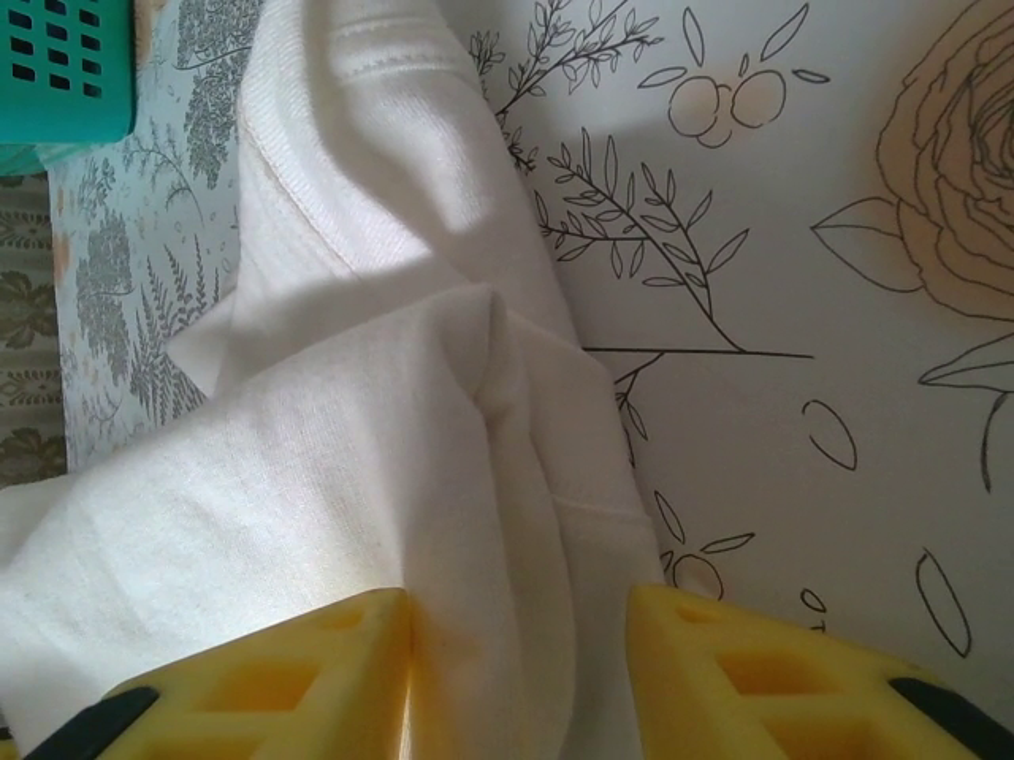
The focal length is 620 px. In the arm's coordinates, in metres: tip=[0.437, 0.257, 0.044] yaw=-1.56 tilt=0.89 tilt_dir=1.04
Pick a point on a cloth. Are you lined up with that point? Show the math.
Cloth: pixel (406, 428)
Spot straight below the gripper: (519, 615)
Offset right in the image ~ -0.015 m
Offset up in the image ~ 0.028 m
Image right, in the arm's axes = (cos(yaw), sin(yaw)) = (cos(-1.56), sin(-1.56)) = (0.011, -1.000)
Image up, in the arm's axes = (-sin(yaw), cos(yaw)) = (1.000, 0.011)
Move = offset right * image right + offset up * image up = -0.015 * (0.011, -1.000) + 0.028 * (1.000, 0.011) = (0.028, 0.015) m
Target = tip + move = (0.437, 0.257) + (0.028, 0.015) = (0.465, 0.272) m
Length of the move = sqrt(0.028**2 + 0.015**2) = 0.032 m
Lined up (within 0.02 m)? 0.032 >= 0.02, so no
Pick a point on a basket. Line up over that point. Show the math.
Basket: pixel (65, 48)
Spot straight below the gripper: (519, 615)
Offset right in the image ~ -0.275 m
Offset up in the image ~ 0.185 m
Image right, in the arm's axes = (cos(yaw), sin(yaw)) = (cos(-1.56), sin(-1.56)) = (0.011, -1.000)
Image up, in the arm's axes = (-sin(yaw), cos(yaw)) = (1.000, 0.011)
Move = offset right * image right + offset up * image up = -0.275 * (0.011, -1.000) + 0.185 * (1.000, 0.011) = (0.182, 0.277) m
Target = tip + move = (0.437, 0.257) + (0.182, 0.277) = (0.619, 0.534) m
Length of the move = sqrt(0.182**2 + 0.277**2) = 0.331 m
Lined up to begin with (within 0.02 m)? 0.331 >= 0.02, so no
